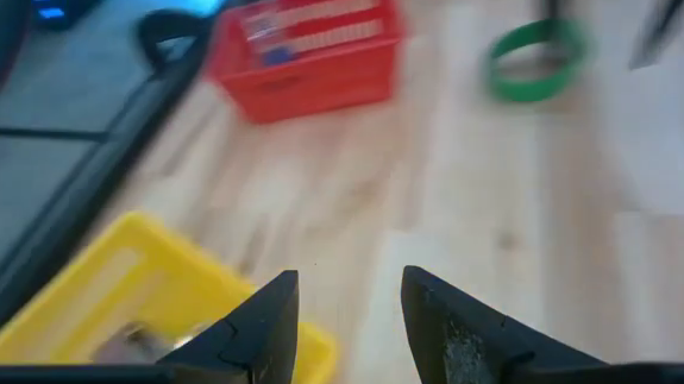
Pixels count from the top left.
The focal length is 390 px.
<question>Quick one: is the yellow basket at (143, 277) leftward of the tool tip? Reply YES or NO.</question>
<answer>YES</answer>
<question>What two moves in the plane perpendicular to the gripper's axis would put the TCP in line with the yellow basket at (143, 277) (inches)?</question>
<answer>4.7 left / 2.4 down</answer>
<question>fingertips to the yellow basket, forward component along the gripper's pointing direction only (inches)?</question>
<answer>4.5</answer>
